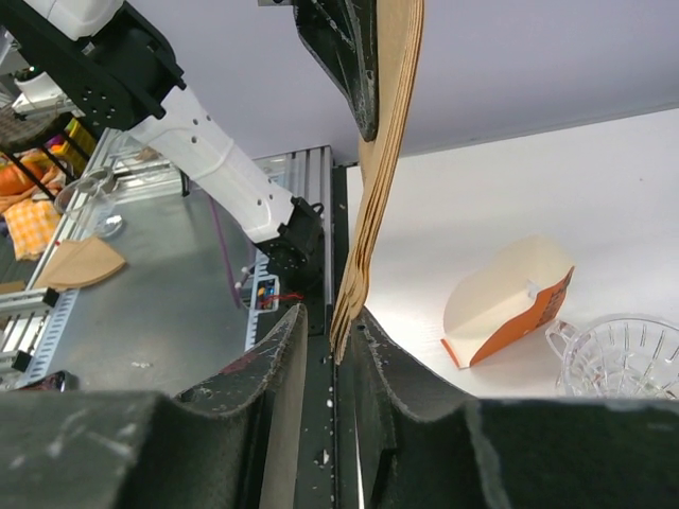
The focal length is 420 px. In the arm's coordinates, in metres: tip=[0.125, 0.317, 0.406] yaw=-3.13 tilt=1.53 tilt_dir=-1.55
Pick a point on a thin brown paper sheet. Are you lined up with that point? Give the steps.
Thin brown paper sheet: pixel (399, 16)
Going straight down, the gripper lands at: (401, 489)
Offset right in the picture ≈ 0.037 m
Offset up in the picture ≈ 0.090 m
Picture right, in the arm's axes = (cos(yaw), sin(yaw)) = (cos(-3.13), sin(-3.13)) = (-1.000, -0.012)
Picture up, in the arm's axes = (-sin(yaw), cos(yaw)) = (0.012, -1.000)
Move = offset right · picture right + offset up · picture up = 0.037 · (-1.000, -0.012) + 0.090 · (0.012, -1.000) = (-0.036, -0.090) m
Goal = tip + move = (0.125, 0.317) + (-0.036, -0.090) = (0.089, 0.227) m
Length of the move = √((-0.036)² + (-0.090)²) = 0.097 m
Lined up (within 0.02 m)? 0.097 ≥ 0.02, so no
